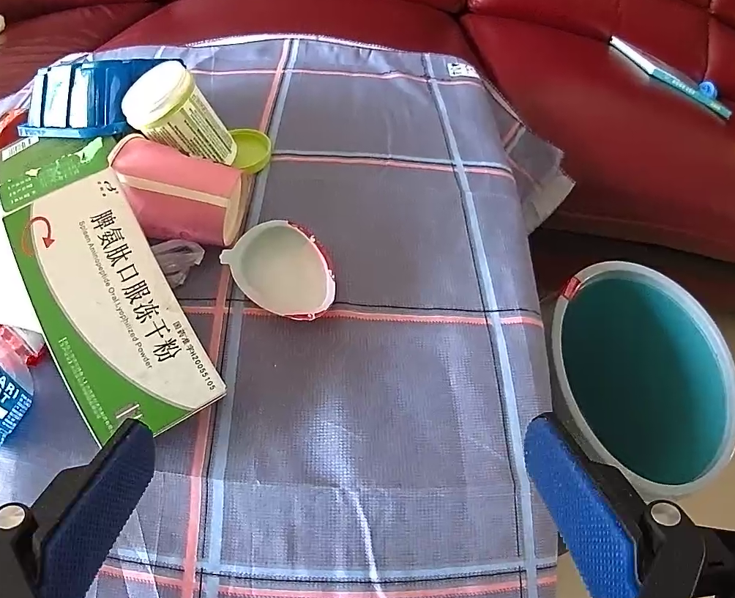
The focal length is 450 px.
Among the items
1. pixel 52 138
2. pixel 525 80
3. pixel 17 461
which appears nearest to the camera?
pixel 17 461

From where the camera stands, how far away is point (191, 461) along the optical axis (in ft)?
0.690

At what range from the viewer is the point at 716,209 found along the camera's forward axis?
564mm

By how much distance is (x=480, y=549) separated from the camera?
0.199m

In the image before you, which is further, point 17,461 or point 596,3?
point 596,3

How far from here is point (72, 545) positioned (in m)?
0.062

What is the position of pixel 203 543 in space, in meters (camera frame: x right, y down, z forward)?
(-0.078, 0.120, 0.187)

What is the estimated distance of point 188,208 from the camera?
0.817ft

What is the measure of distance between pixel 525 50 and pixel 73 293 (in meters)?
0.839

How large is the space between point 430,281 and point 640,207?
0.465 metres

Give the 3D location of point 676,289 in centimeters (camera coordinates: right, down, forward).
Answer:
(31.8, -0.9, 38.4)

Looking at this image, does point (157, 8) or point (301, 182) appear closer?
point (301, 182)

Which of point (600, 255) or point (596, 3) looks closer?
point (600, 255)

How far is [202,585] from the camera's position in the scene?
0.174m

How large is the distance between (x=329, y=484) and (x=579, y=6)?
3.604 feet

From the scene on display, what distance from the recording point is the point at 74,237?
194 mm

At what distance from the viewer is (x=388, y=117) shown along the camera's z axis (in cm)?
40.2

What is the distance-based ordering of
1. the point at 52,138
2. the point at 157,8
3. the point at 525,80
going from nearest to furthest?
the point at 52,138 < the point at 525,80 < the point at 157,8

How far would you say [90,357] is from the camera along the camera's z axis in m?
0.186

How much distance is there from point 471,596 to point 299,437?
0.123 metres

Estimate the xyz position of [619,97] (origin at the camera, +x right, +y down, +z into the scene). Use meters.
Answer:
(0.450, -0.351, 0.647)

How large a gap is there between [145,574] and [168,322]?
130 mm

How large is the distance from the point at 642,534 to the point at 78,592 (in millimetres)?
107
